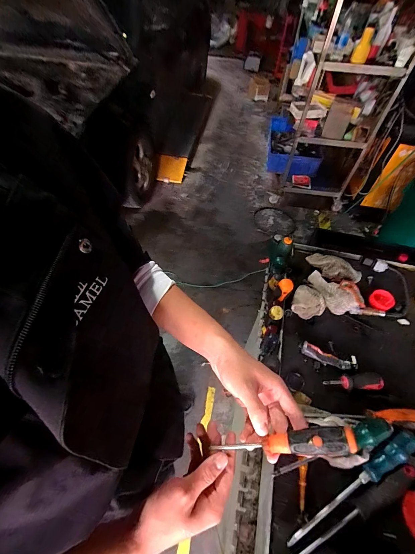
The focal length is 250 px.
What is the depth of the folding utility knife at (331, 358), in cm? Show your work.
Edges: (300, 348), (357, 366)
Real size parallel to the image plane ≈ 11.7 cm
Apparent size = √((357 - 300)² + (366 - 348)²) = 60 px
Depth = focal length · real size / apparent size = 250 · 11.7 / 60 = 48.8 cm
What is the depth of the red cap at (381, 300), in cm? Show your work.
Edges: (368, 300), (395, 300)
Real size parallel to the image plane ≈ 6.1 cm
Apparent size = 395 - 368 = 27 px
Depth = focal length · real size / apparent size = 250 · 6.1 / 27 = 56.5 cm
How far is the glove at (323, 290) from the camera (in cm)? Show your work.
Edges: (291, 305), (365, 305)
Real size parallel to the image plane ≈ 16.1 cm
Apparent size = 365 - 291 = 74 px
Depth = focal length · real size / apparent size = 250 · 16.1 / 74 = 54.4 cm
